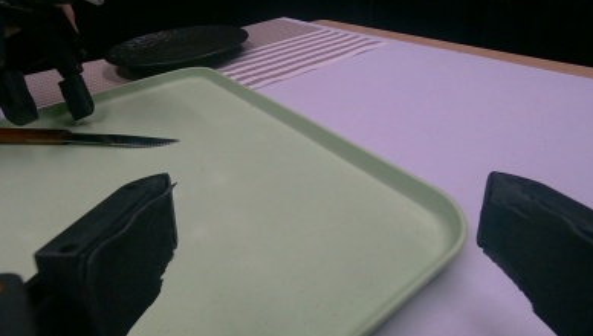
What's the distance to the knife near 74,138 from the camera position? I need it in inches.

11.8 inches

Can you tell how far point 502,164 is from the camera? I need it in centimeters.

23.0 centimeters

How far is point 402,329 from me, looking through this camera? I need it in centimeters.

14.2 centimeters

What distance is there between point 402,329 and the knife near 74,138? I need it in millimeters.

309 millimeters

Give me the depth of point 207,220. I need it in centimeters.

20.1 centimeters

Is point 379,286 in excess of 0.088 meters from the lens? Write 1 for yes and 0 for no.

1

